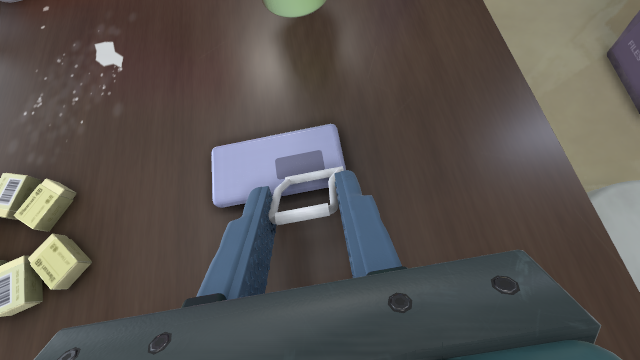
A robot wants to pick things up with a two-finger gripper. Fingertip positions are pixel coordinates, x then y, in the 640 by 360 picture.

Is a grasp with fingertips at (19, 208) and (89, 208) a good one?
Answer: No

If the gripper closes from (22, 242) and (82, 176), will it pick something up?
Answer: Yes

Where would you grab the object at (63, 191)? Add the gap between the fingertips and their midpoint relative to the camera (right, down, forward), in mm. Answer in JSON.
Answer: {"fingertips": [[35, 240], [65, 173]], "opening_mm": 49, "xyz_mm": [-191, 18, 199]}

